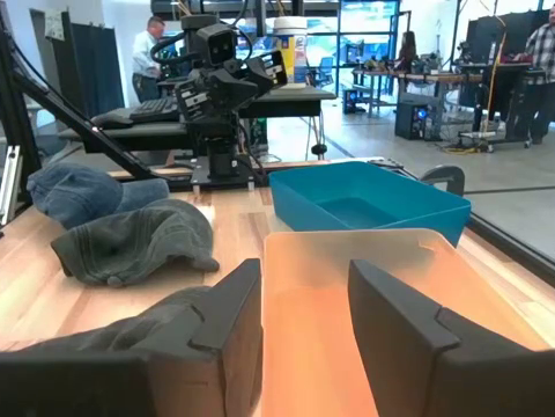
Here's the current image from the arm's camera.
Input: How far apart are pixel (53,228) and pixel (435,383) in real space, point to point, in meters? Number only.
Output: 0.641
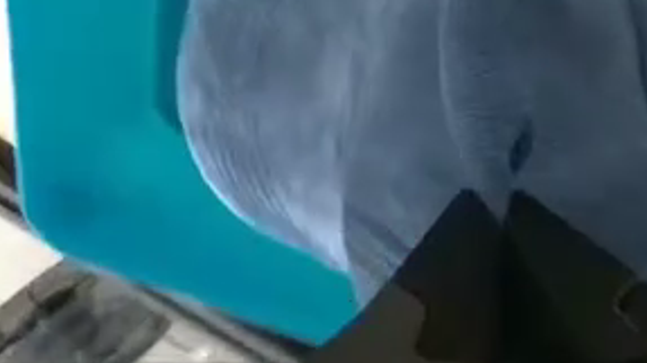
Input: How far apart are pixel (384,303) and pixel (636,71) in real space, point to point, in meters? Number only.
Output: 0.056
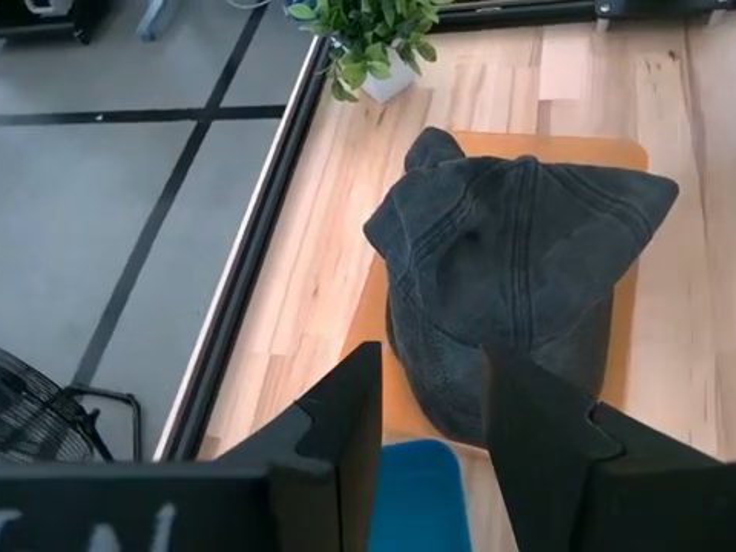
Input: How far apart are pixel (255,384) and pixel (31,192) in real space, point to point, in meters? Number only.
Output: 2.221
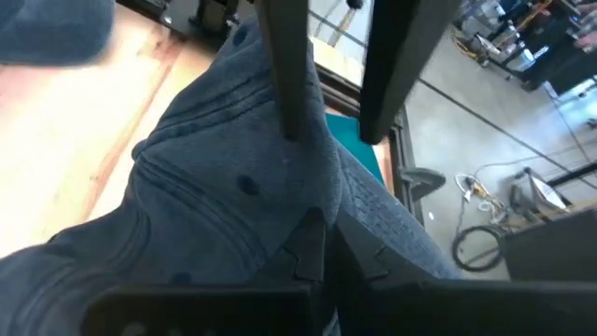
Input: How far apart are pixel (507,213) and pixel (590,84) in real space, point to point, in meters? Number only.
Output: 3.523
